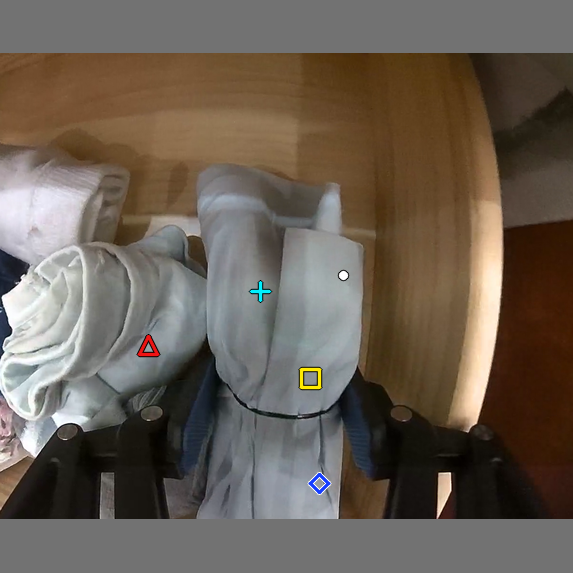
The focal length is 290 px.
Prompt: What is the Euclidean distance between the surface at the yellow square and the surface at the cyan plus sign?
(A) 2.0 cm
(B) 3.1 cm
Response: (B) 3.1 cm

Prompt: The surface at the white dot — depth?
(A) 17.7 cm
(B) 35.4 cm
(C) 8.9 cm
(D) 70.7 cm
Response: (C) 8.9 cm

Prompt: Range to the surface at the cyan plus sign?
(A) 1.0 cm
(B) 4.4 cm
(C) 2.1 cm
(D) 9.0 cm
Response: (D) 9.0 cm

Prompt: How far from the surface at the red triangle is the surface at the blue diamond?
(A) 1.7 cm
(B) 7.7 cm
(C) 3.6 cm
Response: (B) 7.7 cm

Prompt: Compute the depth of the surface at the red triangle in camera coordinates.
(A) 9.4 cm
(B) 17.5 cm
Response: (A) 9.4 cm

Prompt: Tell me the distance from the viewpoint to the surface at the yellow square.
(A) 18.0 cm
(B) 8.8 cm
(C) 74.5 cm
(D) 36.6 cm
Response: (B) 8.8 cm

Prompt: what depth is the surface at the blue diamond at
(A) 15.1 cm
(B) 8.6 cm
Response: (B) 8.6 cm

